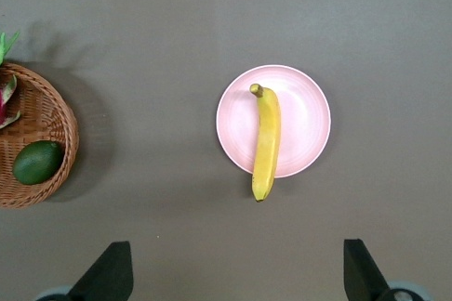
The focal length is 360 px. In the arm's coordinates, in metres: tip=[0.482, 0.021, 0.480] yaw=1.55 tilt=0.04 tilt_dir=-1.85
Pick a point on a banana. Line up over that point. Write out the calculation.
Banana: pixel (269, 135)
Going straight down, the gripper lands at: (263, 124)
Gap right in the image: about 0.009 m
Gap up in the image: about -0.016 m
Image right, in the arm's axes = (cos(yaw), sin(yaw)) = (cos(1.55), sin(1.55)) = (0.021, 1.000)
Image up, in the arm's axes = (-sin(yaw), cos(yaw)) = (-1.000, 0.021)
Move = gap right * image right + gap up * image up = 0.009 * (0.021, 1.000) + (-0.016) * (-1.000, 0.021) = (0.016, 0.009) m
Target = tip + move = (0.482, 0.021) + (0.016, 0.009) = (0.498, 0.030) m
Length of the move = sqrt(0.016^2 + 0.009^2) = 0.018 m
Already lined up (within 0.02 m)? 0.018 < 0.02, so yes
